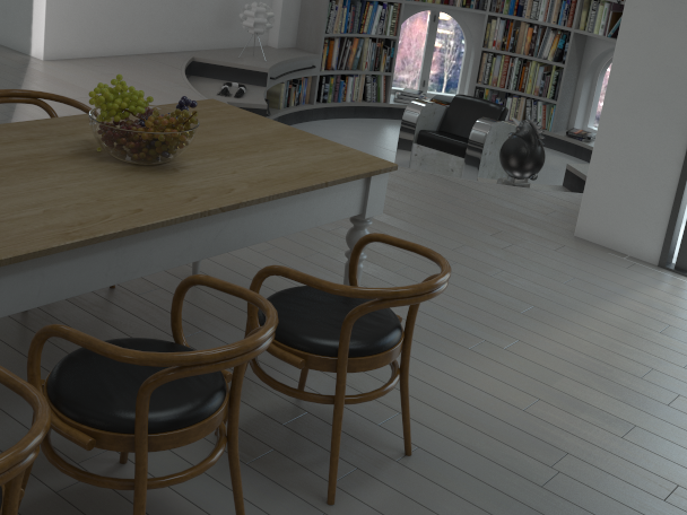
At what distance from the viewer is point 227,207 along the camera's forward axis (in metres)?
3.11

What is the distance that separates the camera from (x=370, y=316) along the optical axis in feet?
10.6

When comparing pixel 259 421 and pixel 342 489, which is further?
pixel 259 421

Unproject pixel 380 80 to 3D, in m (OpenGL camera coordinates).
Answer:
(0.39, 1.88, -10.54)

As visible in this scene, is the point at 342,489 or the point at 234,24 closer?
the point at 342,489

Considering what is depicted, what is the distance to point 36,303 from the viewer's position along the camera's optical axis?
272 cm

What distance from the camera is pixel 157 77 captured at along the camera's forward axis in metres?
8.04

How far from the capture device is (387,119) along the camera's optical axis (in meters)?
10.7

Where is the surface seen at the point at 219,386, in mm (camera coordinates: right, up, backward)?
(-329, -343, -2721)

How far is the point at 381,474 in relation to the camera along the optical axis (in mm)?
3295

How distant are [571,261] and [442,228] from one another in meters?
0.73

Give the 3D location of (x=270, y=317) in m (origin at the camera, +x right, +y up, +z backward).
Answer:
(-0.19, -0.15, -2.59)

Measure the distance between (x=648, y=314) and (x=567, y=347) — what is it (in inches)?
27.1

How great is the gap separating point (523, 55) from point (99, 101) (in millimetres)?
7788

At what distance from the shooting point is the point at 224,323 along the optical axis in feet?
13.6

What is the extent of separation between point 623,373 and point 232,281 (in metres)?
1.75

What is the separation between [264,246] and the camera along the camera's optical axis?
16.3 ft

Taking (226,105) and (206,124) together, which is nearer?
(206,124)

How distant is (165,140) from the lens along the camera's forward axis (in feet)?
10.5

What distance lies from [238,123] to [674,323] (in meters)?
2.31

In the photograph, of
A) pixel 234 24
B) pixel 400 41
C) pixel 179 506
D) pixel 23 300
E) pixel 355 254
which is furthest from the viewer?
pixel 400 41

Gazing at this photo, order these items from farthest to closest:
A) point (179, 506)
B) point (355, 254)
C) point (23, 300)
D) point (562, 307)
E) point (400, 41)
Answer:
point (400, 41), point (562, 307), point (355, 254), point (179, 506), point (23, 300)

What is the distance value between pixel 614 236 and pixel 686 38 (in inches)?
46.2
